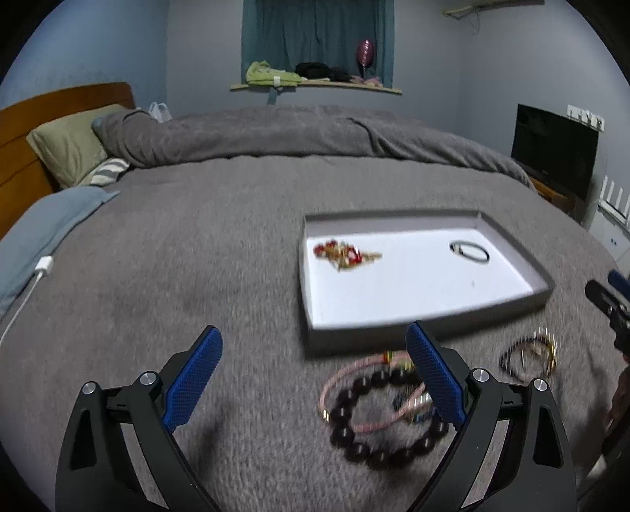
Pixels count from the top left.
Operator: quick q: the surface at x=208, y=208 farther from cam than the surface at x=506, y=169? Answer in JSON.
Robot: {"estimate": false}
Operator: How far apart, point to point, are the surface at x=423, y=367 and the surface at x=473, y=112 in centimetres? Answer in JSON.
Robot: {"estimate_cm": 265.4}
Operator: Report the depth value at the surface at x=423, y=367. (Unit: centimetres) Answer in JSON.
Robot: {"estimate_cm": 8.7}
